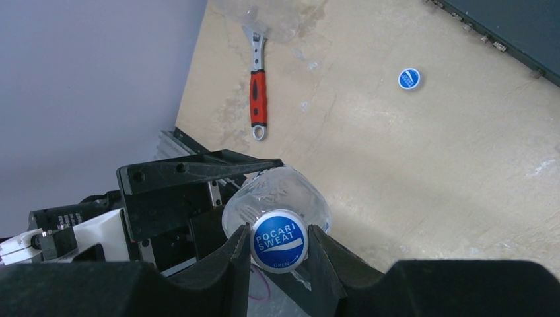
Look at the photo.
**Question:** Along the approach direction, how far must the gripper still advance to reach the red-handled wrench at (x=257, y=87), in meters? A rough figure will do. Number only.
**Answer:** 0.42

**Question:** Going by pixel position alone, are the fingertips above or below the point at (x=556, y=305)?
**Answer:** Above

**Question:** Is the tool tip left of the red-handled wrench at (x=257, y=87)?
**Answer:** No

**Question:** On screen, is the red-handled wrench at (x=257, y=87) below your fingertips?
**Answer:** No

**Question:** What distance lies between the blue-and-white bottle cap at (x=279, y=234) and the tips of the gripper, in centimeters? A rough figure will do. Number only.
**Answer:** 2

